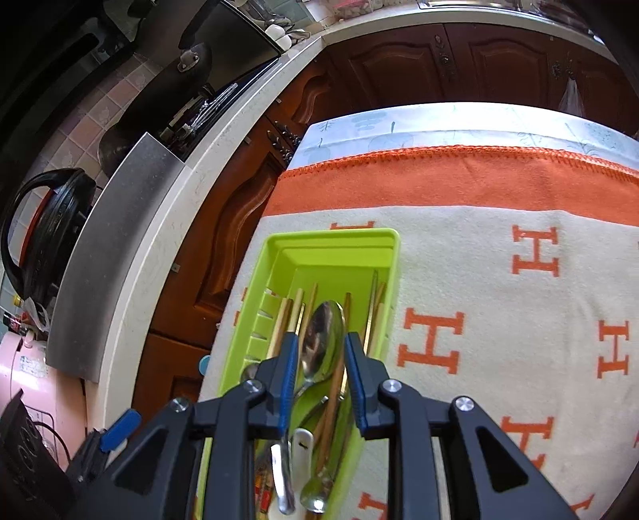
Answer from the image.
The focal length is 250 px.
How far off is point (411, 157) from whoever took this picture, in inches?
Estimated at 9.2 inches.
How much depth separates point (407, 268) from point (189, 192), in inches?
That's about 3.2 inches.
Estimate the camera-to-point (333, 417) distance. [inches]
6.1 inches from the camera.
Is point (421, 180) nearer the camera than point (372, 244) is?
no
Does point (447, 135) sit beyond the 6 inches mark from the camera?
yes
